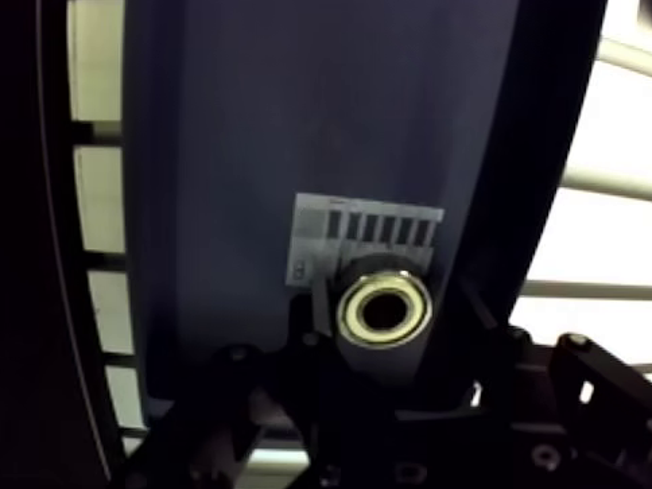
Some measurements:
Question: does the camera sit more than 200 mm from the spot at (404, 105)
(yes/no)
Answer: no

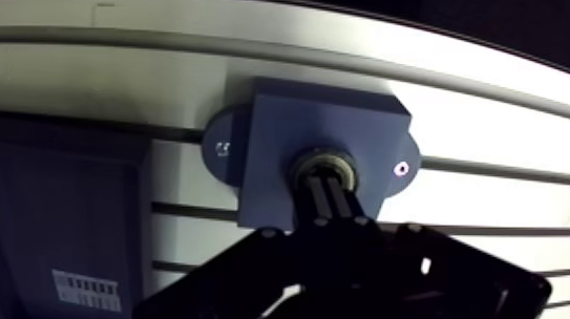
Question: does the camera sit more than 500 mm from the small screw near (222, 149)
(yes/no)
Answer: no

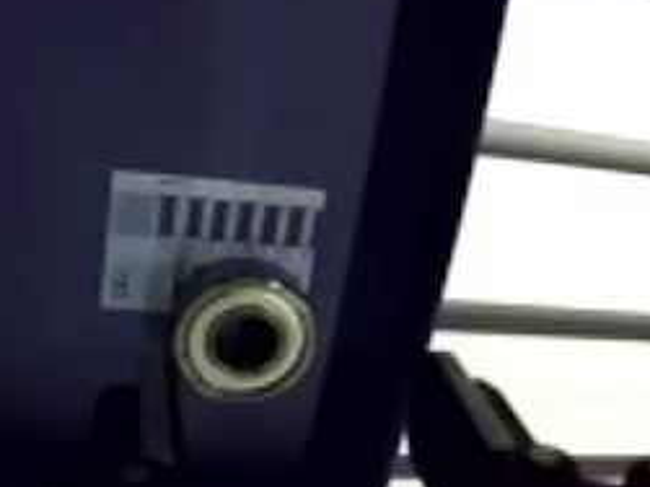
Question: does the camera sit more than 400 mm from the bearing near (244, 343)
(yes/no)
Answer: no

